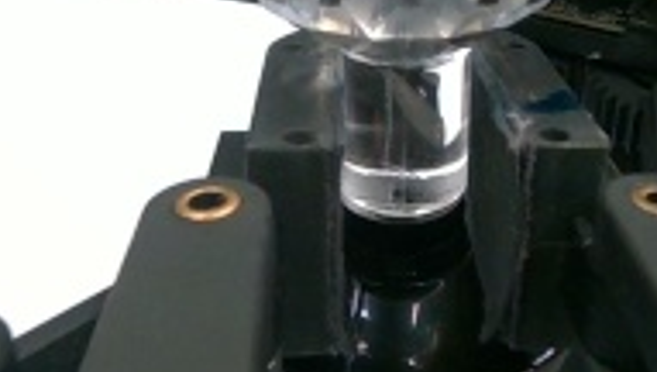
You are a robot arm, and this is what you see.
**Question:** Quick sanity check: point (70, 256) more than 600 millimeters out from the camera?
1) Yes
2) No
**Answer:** 2) No

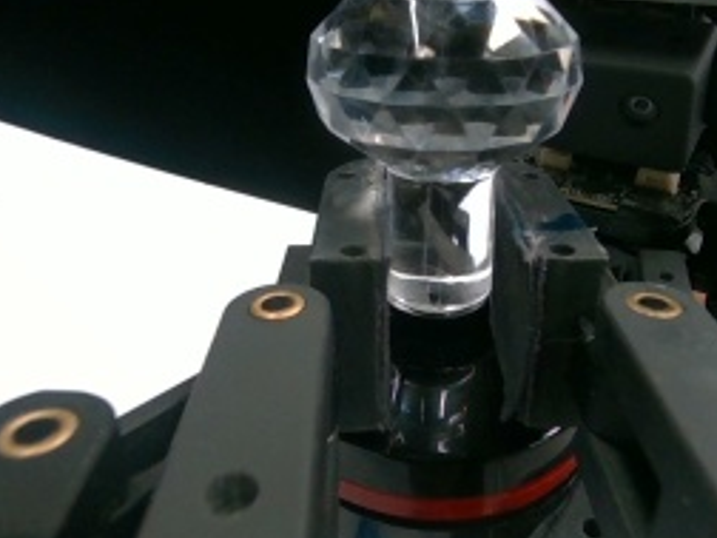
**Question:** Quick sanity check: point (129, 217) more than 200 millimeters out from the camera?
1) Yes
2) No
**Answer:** 1) Yes

